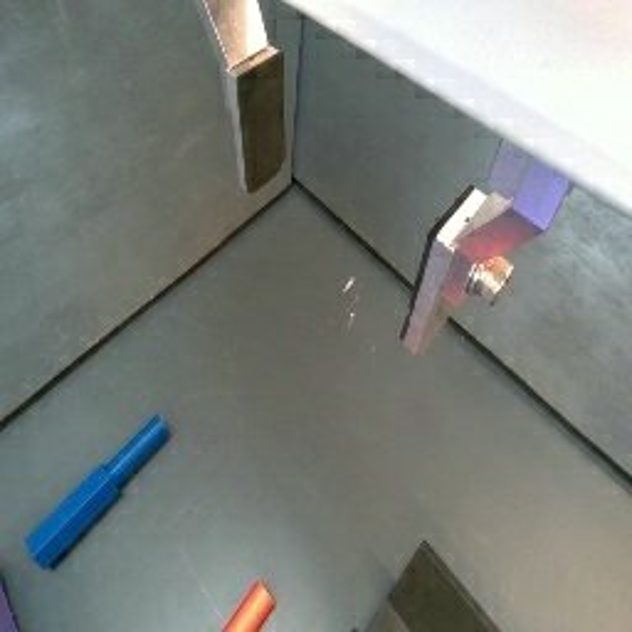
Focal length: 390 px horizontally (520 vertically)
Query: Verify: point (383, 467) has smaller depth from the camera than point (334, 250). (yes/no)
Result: yes
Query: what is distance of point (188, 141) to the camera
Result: 0.369 m
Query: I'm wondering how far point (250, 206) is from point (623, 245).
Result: 0.326 m
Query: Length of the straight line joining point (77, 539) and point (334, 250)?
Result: 0.284 m
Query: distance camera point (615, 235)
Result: 0.288 m
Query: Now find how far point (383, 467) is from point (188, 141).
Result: 0.284 m
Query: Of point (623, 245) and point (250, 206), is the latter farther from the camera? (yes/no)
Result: yes
